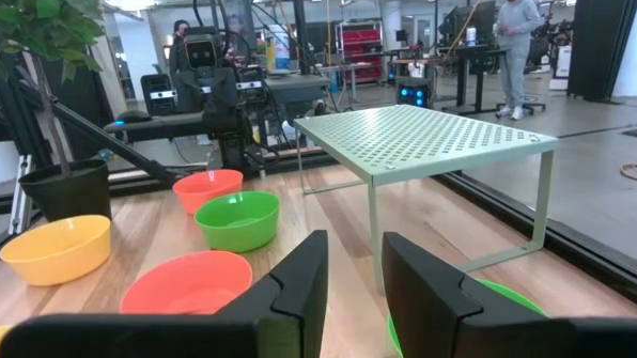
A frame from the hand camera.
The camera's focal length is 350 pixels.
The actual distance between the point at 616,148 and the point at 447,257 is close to 343.8 cm.
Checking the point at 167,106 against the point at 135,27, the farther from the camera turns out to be the point at 135,27.
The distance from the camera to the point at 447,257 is 40.4 cm.
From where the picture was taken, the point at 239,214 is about 53.3 cm away.
